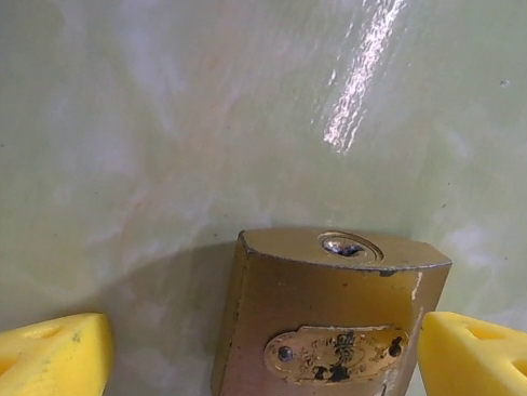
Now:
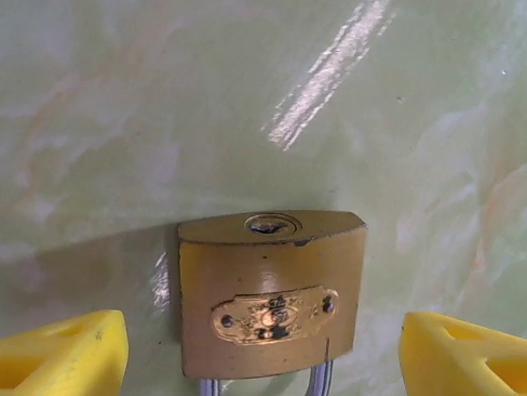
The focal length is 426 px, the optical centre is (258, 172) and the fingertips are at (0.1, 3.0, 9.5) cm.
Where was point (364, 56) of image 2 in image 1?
[451, 50]
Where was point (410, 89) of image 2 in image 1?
[515, 67]
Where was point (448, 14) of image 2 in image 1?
out of view
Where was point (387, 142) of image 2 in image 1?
[498, 134]
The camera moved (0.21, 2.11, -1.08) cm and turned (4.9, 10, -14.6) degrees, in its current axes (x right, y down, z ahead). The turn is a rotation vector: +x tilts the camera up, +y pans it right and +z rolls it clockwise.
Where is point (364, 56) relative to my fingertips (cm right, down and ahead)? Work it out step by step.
In image 1: (451, 50)
Lens distortion: small
Without the rotation = (451, 50) rotated by (-4.9, -10, 14.6) degrees = (383, 134)
Shift in y = 134 − 56 = 78 px
Pixels from centre = 134 − 172 = -38 px
Depth = (focal length × move down − pixels from centre × move ahead) ÷ shift = (426 × 2.11 − (-38) × (-1.08)) ÷ 78 = (898.86 − 41.04) ÷ 78 = 857.82 ÷ 78 = 11.0 cm
Right of the camera = (x − centre x) × depth ÷ focal length = (364 − 258) × 11.0 ÷ 426 = 2.7 cm
Down from the camera = (y − centre y) × depth ÷ focal length = (56 − 172) × 11.0 ÷ 426 = -3.0 cm
Offset = (right, down, depth) − fingertips = (2.7, -3.0, 11.0) − (0.1, 3.0, 9.5) = (2.6, -6.0, 1.5) cm
Would the fingertips close on that exact spot? no
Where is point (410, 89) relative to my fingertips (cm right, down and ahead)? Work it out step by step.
In image 1: (515, 67)
Lens distortion: small
Without the rotation = (515, 67) rotated by (-4.9, -10, 14.6) degrees = (432, 164)
Shift in y = 164 − 89 = 75 px
Pixels from centre = 164 − 172 = -8 px
Depth = (focal length × move down − pixels from centre × move ahead) ÷ shift = (426 × 2.11 − (-8) × (-1.08)) ÷ 75 = (898.86 − 8.64) ÷ 75 = 890.22 ÷ 75 = 11.9 cm
Right of the camera = (x − centre x) × depth ÷ focal length = (410 − 258) × 11.9 ÷ 426 = 4.2 cm
Down from the camera = (y − centre y) × depth ÷ focal length = (89 − 172) × 11.9 ÷ 426 = -2.3 cm
Offset = (right, down, depth) − fingertips = (4.2, -2.3, 11.9) − (0.1, 3.0, 9.5) = (4.1, -5.3, 2.4) cm
Would the fingertips close on that exact spot? no
